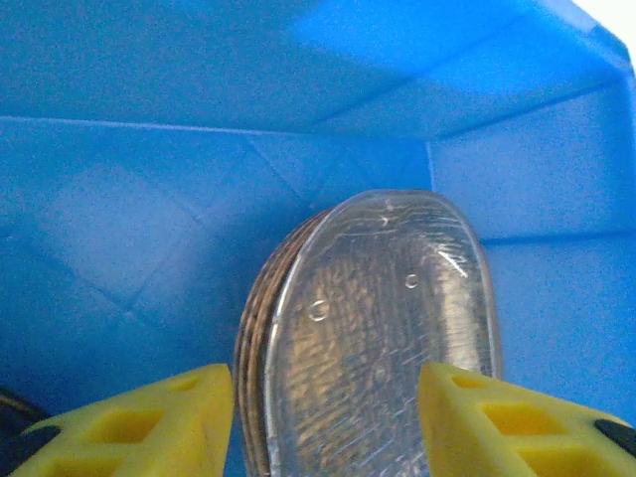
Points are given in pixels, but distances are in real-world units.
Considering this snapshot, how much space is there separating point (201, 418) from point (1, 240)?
0.07m

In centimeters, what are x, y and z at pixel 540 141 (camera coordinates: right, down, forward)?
(10.2, -4.4, 17.8)

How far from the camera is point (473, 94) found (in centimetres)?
14.0

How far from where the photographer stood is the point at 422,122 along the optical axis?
16.9cm

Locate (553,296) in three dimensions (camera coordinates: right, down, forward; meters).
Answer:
(0.111, 0.028, 0.183)

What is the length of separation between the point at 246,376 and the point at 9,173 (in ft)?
0.27

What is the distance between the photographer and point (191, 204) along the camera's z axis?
0.13 m

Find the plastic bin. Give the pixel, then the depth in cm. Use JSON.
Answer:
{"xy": [149, 248], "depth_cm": 11.8}

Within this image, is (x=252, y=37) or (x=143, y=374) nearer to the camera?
(x=252, y=37)

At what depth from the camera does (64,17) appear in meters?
0.06

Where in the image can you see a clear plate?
(383, 338)

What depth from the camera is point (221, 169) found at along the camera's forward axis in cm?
13.5

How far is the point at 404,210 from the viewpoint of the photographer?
0.490ft

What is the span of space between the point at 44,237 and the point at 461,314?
16.6 cm

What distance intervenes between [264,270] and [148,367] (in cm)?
4.5

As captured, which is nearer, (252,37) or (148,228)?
(252,37)

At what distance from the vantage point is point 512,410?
70 millimetres

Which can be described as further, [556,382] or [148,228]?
[556,382]

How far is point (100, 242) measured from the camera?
0.361 feet
